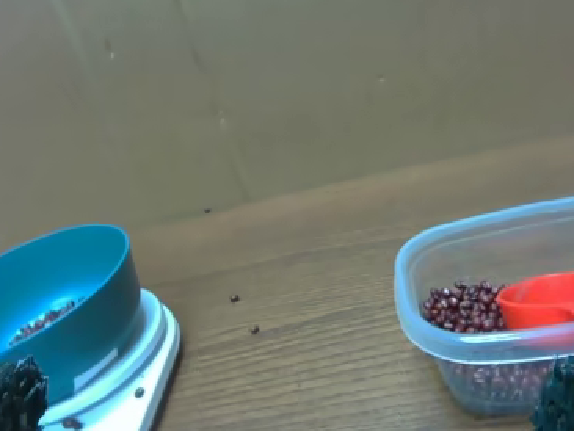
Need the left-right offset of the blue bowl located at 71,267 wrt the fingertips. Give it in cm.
Roughly 20 cm to the left.

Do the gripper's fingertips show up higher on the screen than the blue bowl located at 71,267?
No.

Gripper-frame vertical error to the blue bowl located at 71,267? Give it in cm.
Shift 17 cm down.

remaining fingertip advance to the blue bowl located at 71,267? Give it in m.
0.31 m along the approach axis.

